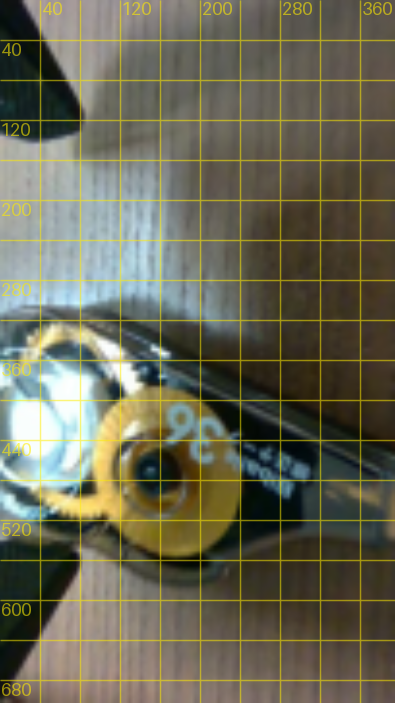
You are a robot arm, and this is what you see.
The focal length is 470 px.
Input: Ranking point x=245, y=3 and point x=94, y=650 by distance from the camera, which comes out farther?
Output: point x=94, y=650
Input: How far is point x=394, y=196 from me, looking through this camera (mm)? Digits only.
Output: 70
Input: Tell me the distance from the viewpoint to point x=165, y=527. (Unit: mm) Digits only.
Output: 78
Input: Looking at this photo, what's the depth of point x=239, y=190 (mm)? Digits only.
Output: 83
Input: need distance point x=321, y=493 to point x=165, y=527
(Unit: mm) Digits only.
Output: 27
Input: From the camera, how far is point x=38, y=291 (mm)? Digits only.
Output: 110
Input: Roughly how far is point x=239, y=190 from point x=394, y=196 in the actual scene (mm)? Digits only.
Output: 27
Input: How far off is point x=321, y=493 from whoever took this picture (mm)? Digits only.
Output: 68
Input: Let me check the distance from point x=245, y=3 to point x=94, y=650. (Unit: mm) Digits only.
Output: 135
